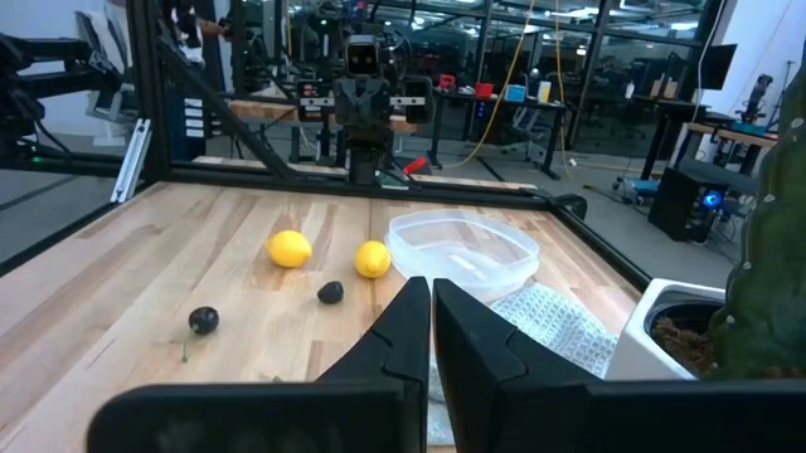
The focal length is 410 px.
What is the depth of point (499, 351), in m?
0.067
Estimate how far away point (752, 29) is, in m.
4.006
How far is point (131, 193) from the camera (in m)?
0.633
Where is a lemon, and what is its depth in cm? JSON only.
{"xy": [290, 249], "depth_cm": 47.2}
